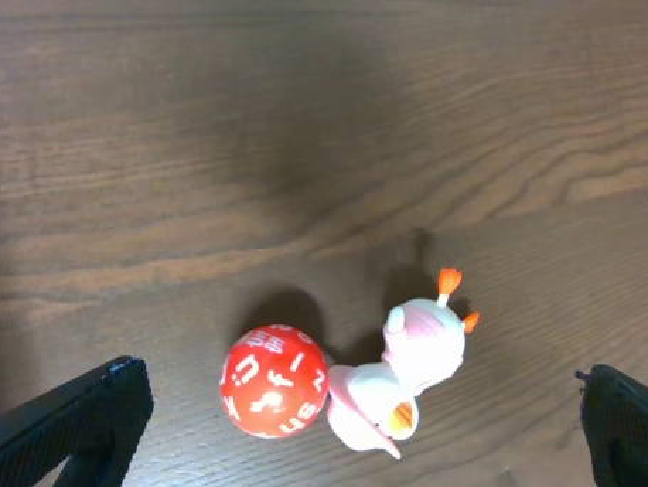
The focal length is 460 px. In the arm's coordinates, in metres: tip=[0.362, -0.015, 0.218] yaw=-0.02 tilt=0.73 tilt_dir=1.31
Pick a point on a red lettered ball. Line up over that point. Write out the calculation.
Red lettered ball: pixel (276, 381)
Spot straight below the gripper: (297, 375)
Error right in the image ≈ -0.011 m
Error up in the image ≈ -0.003 m
Image right, in the arm's axes = (cos(yaw), sin(yaw)) = (cos(-0.02), sin(-0.02)) = (1.000, -0.020)
Image up, in the arm's axes = (-sin(yaw), cos(yaw)) = (0.020, 1.000)
Move = error right · image right + error up · image up = -0.011 · (1.000, -0.020) + (-0.003) · (0.020, 1.000) = (-0.011, -0.003) m
Target = tip + move = (0.362, -0.015) + (-0.011, -0.003) = (0.351, -0.018) m
Distance to move = √((-0.011)² + (-0.003)²) = 0.011 m
Lined up before the move (within 0.02 m)? 0.011 < 0.02, so yes
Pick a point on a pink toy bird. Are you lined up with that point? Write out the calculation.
Pink toy bird: pixel (405, 367)
Spot straight below the gripper: (297, 375)
Error right in the image ≈ 0.067 m
Error up in the image ≈ 0.004 m
Image right, in the arm's axes = (cos(yaw), sin(yaw)) = (cos(-0.02), sin(-0.02)) = (1.000, -0.020)
Image up, in the arm's axes = (-sin(yaw), cos(yaw)) = (0.020, 1.000)
Move = error right · image right + error up · image up = 0.067 · (1.000, -0.020) + 0.004 · (0.020, 1.000) = (0.067, 0.003) m
Target = tip + move = (0.362, -0.015) + (0.067, 0.003) = (0.429, -0.012) m
Distance to move = √(0.067² + 0.003²) = 0.067 m
Lined up (within 0.02 m)? 0.067 ≥ 0.02, so no
